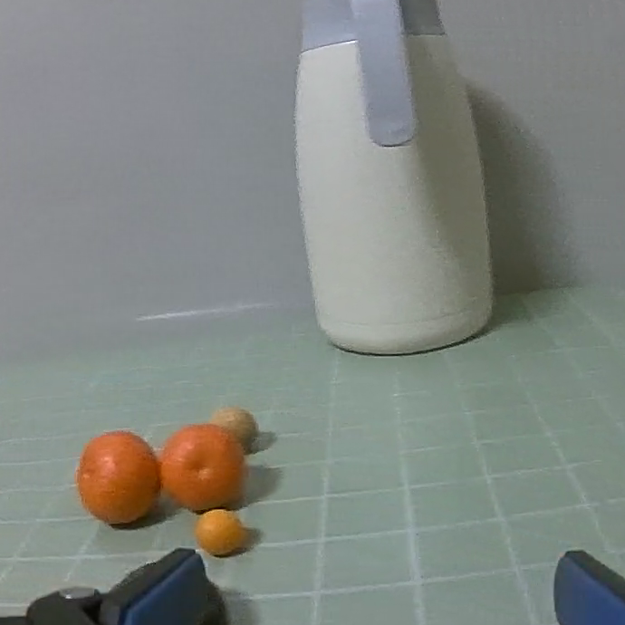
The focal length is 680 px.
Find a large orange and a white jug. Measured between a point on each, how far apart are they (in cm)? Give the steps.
Large orange: at (205, 462), depth ~ 29.6 cm
White jug: at (390, 184), depth ~ 41.5 cm
Gap in the image plane ~ 18.6 cm
Depth gap = 41.5 - 29.6 = 11.9 cm
Straight-line distance = sqrt(gap in the image plane**2 + depth gap**2) = sqrt(18.6**2 + 11.9**2) = 22.1 cm
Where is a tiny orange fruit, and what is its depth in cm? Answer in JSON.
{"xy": [219, 531], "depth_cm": 27.0}
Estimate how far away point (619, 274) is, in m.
0.576
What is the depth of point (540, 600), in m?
0.228
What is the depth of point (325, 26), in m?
0.396
